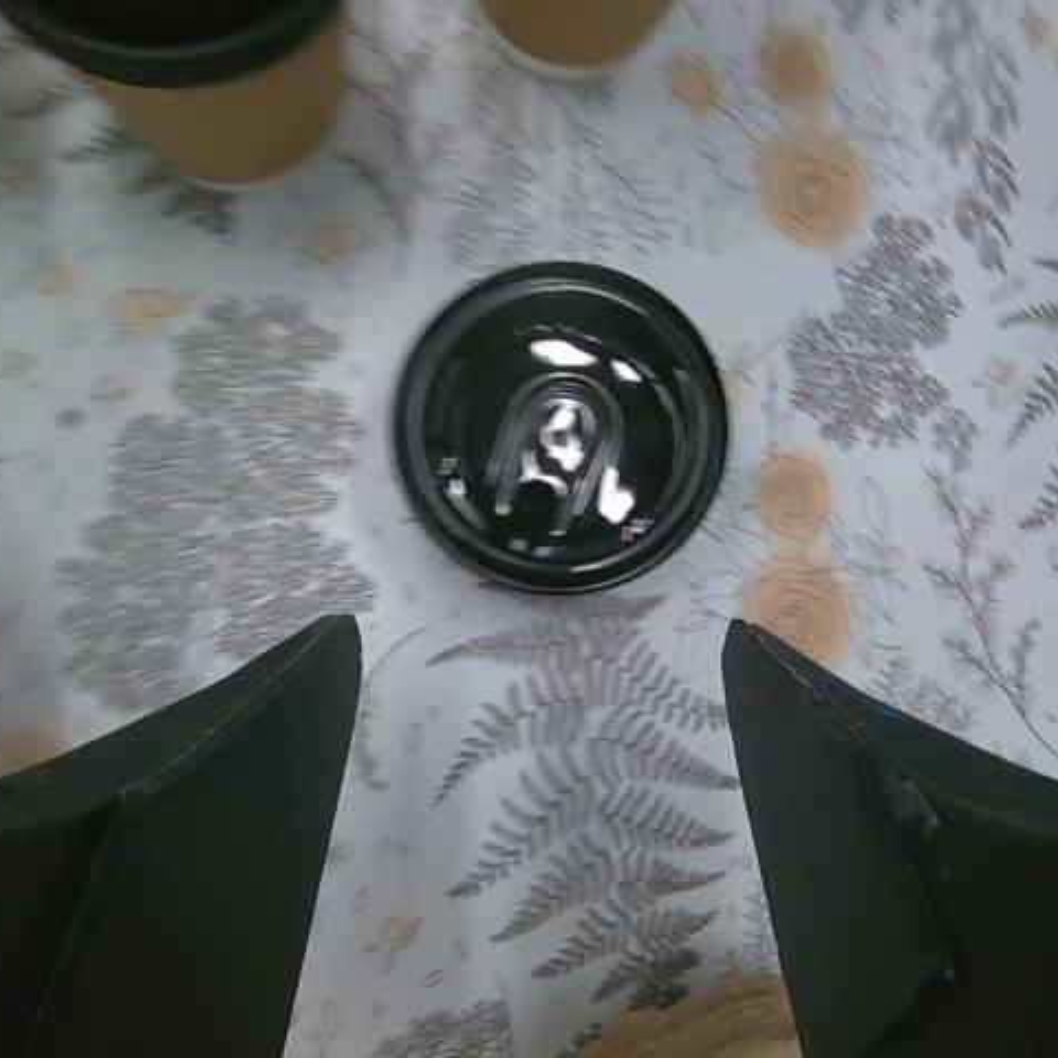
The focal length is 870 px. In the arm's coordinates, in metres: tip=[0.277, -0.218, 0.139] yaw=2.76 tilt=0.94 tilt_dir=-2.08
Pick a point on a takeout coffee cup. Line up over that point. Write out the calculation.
Takeout coffee cup: pixel (225, 87)
Where the gripper would land: (481, 616)
Error right in the image ≈ -0.063 m
Error up in the image ≈ 0.118 m
Image right, in the arm's axes = (cos(yaw), sin(yaw)) = (cos(2.76), sin(2.76)) = (-0.928, 0.372)
Image up, in the arm's axes = (-sin(yaw), cos(yaw)) = (-0.372, -0.928)
Move = error right * image right + error up * image up = -0.063 * (-0.928, 0.372) + 0.118 * (-0.372, -0.928) = (0.015, -0.133) m
New position = tip + move = (0.277, -0.218) + (0.015, -0.133) = (0.292, -0.351) m
Distance to move = sqrt(0.015^2 + (-0.133)^2) = 0.134 m
Already lined up (within 0.02 m)? 0.134 >= 0.02, so no
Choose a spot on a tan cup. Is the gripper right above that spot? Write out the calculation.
Tan cup: pixel (245, 131)
Where the gripper would land: (481, 616)
Error right in the image ≈ -0.065 m
Error up in the image ≈ 0.124 m
Image right, in the arm's axes = (cos(yaw), sin(yaw)) = (cos(2.76), sin(2.76)) = (-0.928, 0.372)
Image up, in the arm's axes = (-sin(yaw), cos(yaw)) = (-0.372, -0.928)
Move = error right * image right + error up * image up = -0.065 * (-0.928, 0.372) + 0.124 * (-0.372, -0.928) = (0.014, -0.139) m
New position = tip + move = (0.277, -0.218) + (0.014, -0.139) = (0.291, -0.357) m
Distance to move = sqrt(0.014^2 + (-0.139)^2) = 0.140 m
Lined up (within 0.02 m)? 0.140 >= 0.02, so no
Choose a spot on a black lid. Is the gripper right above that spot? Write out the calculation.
Black lid: pixel (133, 42)
Where the gripper would land: (481, 616)
Error right in the image ≈ -0.078 m
Error up in the image ≈ 0.115 m
Image right, in the arm's axes = (cos(yaw), sin(yaw)) = (cos(2.76), sin(2.76)) = (-0.928, 0.372)
Image up, in the arm's axes = (-sin(yaw), cos(yaw)) = (-0.372, -0.928)
Move = error right * image right + error up * image up = -0.078 * (-0.928, 0.372) + 0.115 * (-0.372, -0.928) = (0.030, -0.136) m
New position = tip + move = (0.277, -0.218) + (0.030, -0.136) = (0.307, -0.354) m
Distance to move = sqrt(0.030^2 + (-0.136)^2) = 0.139 m
Lined up (within 0.02 m)? 0.139 >= 0.02, so no
